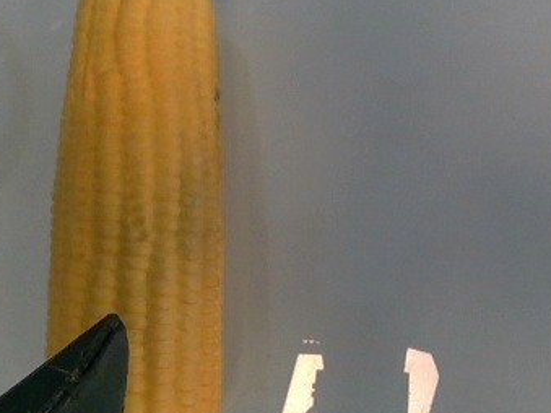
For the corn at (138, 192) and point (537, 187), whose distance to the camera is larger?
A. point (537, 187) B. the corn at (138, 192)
A
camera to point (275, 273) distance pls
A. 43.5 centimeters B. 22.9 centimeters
B
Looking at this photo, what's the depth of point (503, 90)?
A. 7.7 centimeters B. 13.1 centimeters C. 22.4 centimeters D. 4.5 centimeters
C
